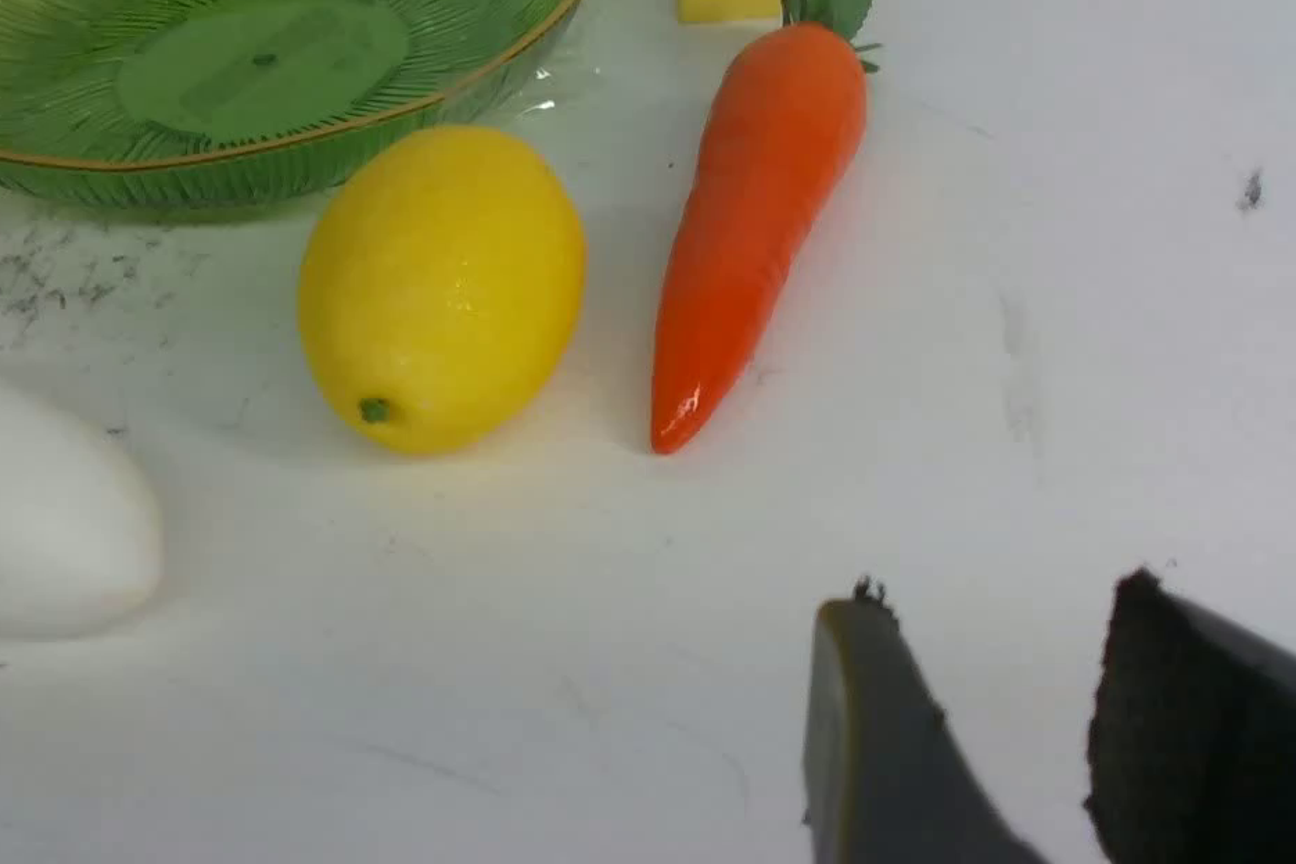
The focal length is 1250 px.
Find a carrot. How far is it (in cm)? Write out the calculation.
Pixel: (783, 133)
Edges: (700, 146), (834, 187)
Size in the image = sqrt((834 - 700)^2 + (187 - 146)^2) = 140 px
Real size ≈ 3.6 cm
Depth = focal length * real size / size in the image = 1250 * 3.6 / 140 = 32.1 cm
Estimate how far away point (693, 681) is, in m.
0.249
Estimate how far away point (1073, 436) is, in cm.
28.5
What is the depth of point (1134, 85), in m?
0.381
